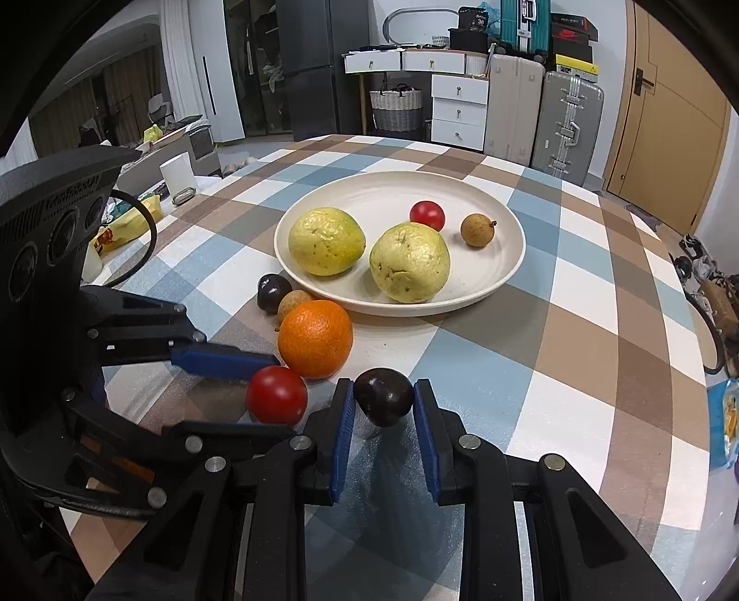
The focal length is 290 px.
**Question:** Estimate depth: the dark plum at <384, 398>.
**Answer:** Its depth is about 4.6 in.

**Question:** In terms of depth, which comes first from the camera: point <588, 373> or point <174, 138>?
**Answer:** Point <588, 373>, it seems.

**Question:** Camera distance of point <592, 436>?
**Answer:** Roughly 5.1 in from the viewpoint.

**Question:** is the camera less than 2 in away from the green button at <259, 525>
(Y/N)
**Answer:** There isn't a green button in this view.

